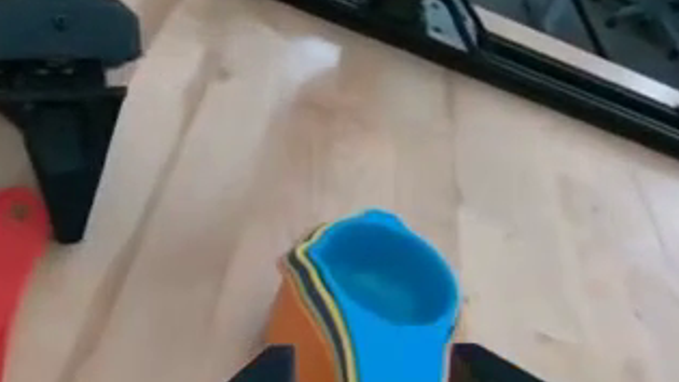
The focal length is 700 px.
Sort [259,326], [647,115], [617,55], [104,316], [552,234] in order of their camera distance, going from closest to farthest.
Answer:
[104,316], [259,326], [552,234], [647,115], [617,55]

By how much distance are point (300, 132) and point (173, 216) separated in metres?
0.14

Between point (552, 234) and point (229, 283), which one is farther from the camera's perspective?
point (552, 234)

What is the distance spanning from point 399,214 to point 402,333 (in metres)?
0.18

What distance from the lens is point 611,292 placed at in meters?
0.48

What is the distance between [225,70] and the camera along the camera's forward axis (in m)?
0.51

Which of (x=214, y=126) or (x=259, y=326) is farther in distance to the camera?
(x=214, y=126)

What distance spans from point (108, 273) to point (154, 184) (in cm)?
7.4

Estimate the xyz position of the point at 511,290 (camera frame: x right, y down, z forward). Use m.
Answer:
(0.107, 0.062, 0.438)

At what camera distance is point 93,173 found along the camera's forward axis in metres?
0.32

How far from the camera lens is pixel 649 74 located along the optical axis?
339.8cm

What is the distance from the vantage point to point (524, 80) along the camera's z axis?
656 millimetres

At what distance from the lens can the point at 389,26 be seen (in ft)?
2.07

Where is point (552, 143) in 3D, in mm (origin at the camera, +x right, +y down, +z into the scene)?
(181, -39, 613)

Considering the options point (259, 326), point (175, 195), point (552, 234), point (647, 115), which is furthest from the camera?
point (647, 115)

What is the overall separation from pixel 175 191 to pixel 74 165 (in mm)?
82

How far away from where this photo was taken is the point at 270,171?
0.44 m

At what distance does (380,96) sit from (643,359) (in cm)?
27.0

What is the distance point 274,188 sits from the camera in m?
0.42

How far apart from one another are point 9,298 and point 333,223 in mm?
146

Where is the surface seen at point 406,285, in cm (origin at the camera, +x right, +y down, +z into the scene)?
(3.0, 4.4, 32.5)

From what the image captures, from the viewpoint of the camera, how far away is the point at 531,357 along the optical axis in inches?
15.67

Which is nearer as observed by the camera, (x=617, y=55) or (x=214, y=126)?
(x=214, y=126)
